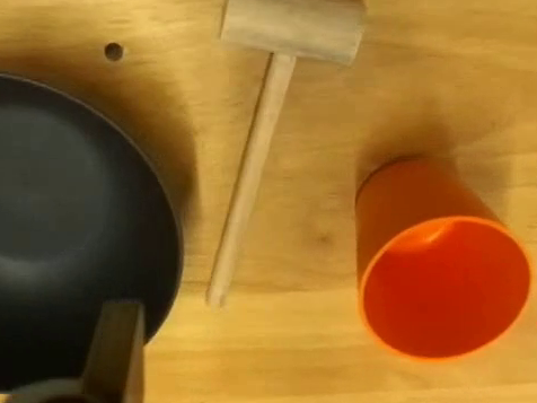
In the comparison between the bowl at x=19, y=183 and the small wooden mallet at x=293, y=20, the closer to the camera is the small wooden mallet.
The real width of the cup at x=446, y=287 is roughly 101 millimeters.
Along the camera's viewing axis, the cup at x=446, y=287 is 426 millimeters out.
